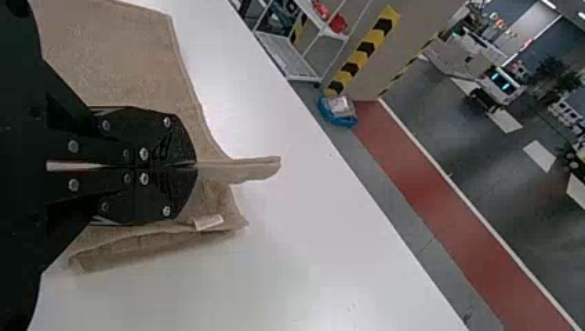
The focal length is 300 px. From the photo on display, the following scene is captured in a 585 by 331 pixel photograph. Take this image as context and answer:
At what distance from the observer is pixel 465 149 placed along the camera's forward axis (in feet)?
12.062

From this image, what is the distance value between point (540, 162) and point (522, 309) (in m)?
4.707

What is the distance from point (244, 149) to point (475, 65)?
334.30 inches

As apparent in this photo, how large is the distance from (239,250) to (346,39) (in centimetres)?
220.7

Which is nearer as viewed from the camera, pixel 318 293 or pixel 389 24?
pixel 318 293

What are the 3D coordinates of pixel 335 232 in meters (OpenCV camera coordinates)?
(0.052, 0.090, 0.397)

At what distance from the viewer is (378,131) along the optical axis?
2.660 meters

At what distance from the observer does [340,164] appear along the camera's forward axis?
1.640 feet

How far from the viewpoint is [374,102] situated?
10.027ft

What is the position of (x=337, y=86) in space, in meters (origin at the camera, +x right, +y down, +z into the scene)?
(0.329, -0.637, 2.445)

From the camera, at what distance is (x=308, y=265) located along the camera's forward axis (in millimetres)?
342

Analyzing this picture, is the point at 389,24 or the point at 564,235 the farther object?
the point at 564,235

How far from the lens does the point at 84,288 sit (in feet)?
0.741

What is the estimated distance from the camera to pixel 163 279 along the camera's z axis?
257 mm

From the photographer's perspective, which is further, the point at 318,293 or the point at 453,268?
the point at 453,268

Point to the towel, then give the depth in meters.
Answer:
(124, 51), 0.384 meters

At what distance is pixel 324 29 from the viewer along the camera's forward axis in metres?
2.029

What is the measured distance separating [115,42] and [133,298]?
321mm
